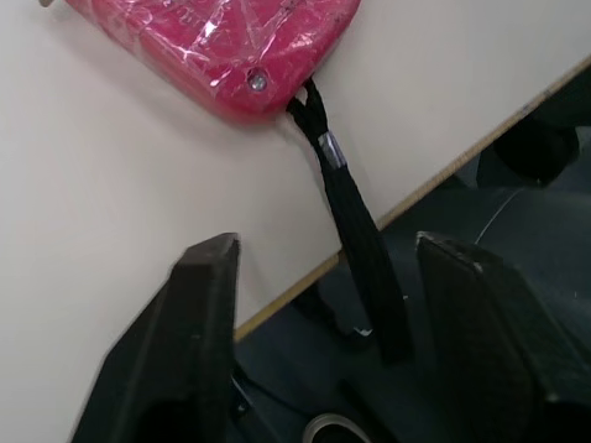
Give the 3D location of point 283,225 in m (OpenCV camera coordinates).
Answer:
(-0.003, 0.001, 0.115)

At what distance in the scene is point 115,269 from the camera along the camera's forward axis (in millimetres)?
107

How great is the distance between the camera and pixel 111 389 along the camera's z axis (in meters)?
0.063

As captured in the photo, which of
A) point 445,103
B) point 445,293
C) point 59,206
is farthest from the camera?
point 445,103

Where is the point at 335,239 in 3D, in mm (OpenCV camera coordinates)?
(10, 4, 118)

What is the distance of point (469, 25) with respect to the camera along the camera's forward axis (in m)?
0.133

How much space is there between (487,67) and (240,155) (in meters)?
0.073

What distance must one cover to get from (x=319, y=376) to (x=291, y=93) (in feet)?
2.345

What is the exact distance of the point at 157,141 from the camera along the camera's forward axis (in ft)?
0.369

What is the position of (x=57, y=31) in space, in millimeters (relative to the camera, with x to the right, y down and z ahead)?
(-57, -45, 112)

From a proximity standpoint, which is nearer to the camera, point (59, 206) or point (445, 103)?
point (59, 206)

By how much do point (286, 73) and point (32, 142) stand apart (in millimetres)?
59

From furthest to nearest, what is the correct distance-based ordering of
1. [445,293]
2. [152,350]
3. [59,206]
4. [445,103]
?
[445,103]
[59,206]
[445,293]
[152,350]

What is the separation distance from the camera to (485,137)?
5.18 inches

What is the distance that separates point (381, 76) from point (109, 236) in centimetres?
7.8

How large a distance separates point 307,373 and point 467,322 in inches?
28.46

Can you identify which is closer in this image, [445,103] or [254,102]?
[254,102]

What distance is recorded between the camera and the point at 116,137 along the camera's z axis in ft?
0.364

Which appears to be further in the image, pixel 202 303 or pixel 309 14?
pixel 309 14

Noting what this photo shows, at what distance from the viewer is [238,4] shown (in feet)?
0.338

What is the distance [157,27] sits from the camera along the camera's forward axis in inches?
3.90

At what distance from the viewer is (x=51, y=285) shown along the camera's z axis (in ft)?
0.342

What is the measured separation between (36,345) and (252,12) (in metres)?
0.085
